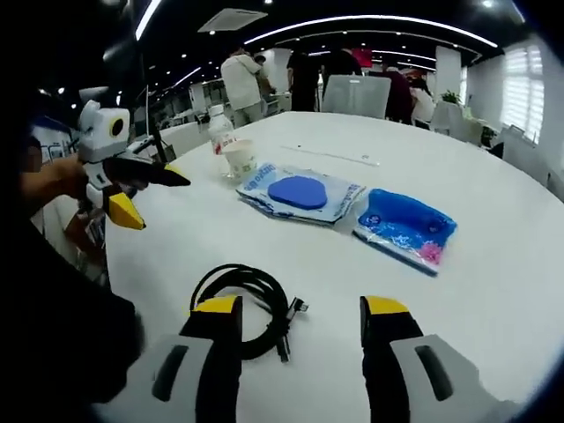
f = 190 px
depth to point 284,278 (inches): 9.4
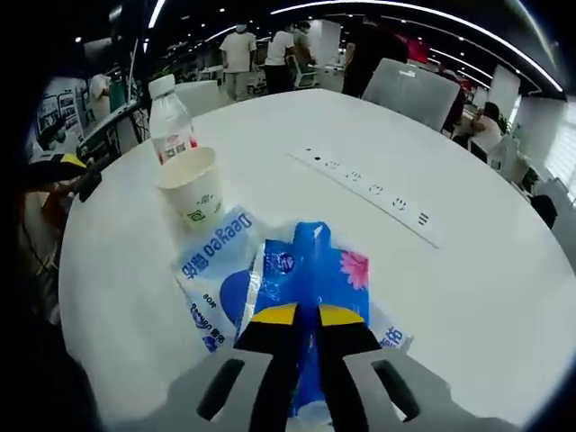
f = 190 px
depth to point 309,94 (inches): 28.3
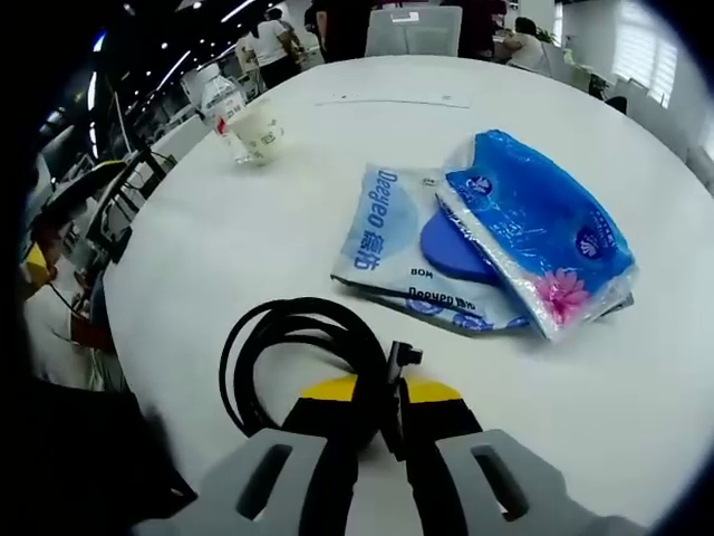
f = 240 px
depth to point 302,346 (inches): 6.1
